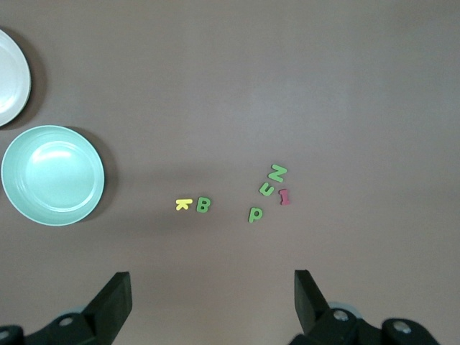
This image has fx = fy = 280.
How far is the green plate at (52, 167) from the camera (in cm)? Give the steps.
True size ≈ 19.7 cm
Edge pixels: (52, 126), (52, 225)
Size in pixels = 225 - 126 = 99 px
Distance from the camera = focal length × true size / size in pixels = 280 × 19.7 / 99 = 55.7 cm
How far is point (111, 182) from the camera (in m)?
0.569
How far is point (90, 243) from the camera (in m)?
0.585
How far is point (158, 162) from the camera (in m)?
0.565
